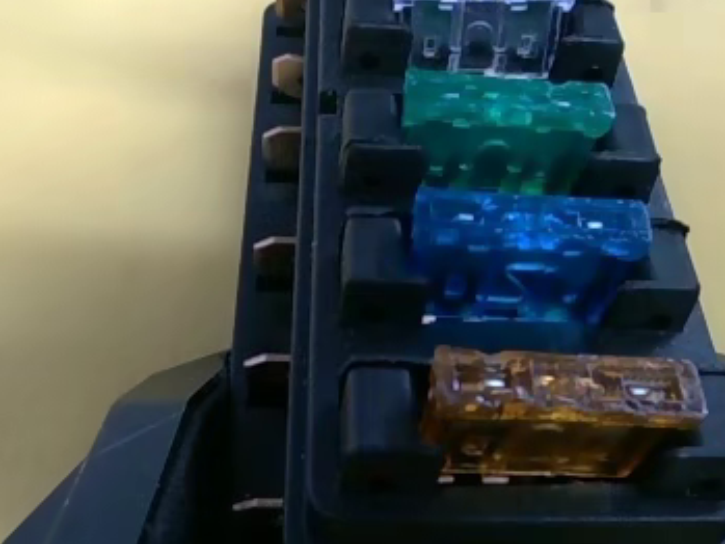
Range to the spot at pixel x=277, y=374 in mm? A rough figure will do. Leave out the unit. 81
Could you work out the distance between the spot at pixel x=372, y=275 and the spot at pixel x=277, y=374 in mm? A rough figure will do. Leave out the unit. 18
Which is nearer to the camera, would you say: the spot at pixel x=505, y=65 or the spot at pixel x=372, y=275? spot at pixel x=372, y=275
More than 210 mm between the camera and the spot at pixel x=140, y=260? No.
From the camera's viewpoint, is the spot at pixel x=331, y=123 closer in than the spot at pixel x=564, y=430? No.
